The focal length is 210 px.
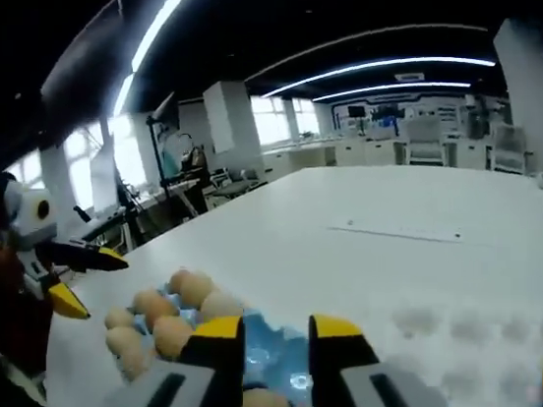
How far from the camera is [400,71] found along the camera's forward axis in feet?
13.533

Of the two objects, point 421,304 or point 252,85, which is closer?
point 421,304

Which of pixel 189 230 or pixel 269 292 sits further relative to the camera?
pixel 189 230

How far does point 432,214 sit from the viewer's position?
0.314 metres

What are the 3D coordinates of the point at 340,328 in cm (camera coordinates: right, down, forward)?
(3.5, 6.3, 8.6)

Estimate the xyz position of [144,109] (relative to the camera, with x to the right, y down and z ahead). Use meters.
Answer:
(-2.919, -2.224, 3.744)

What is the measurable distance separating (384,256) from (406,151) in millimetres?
2246

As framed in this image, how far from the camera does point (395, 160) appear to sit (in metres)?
2.065

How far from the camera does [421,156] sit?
70.98 inches

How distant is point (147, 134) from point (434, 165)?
16.756ft

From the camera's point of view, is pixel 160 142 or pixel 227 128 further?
pixel 227 128

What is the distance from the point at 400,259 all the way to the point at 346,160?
2.465 metres

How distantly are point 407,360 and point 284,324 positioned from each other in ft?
0.416

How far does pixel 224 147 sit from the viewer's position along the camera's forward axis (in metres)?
4.262

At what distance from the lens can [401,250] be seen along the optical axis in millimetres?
249

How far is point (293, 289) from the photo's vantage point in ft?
0.773

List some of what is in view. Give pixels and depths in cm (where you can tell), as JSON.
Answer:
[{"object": "thin strip", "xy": [402, 236], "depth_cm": 28.0}, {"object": "blue tray", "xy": [279, 356], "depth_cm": 12.9}, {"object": "pale dimpled white tray", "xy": [471, 341]}]

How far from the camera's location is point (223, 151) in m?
4.319
